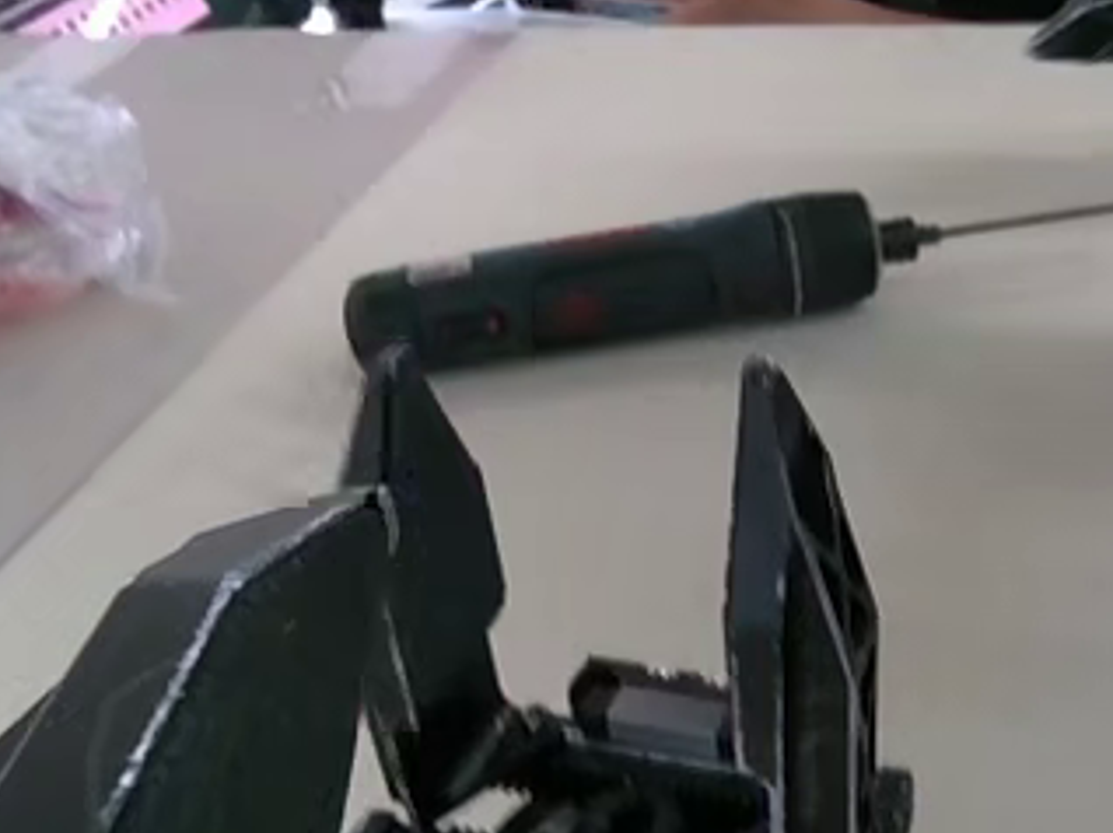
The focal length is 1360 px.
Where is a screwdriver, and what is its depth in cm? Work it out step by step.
Location: (799, 257)
Opposite edges: (735, 209), (753, 319)
Size in the image = √((753 − 735)² + (319 − 209)²) = 111 px
Real size ≈ 3.6 cm
Distance = focal length × real size / size in the image = 1360 × 3.6 / 111 = 44.1 cm
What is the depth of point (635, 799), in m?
0.20
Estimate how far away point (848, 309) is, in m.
0.45
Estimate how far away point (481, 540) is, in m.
0.20
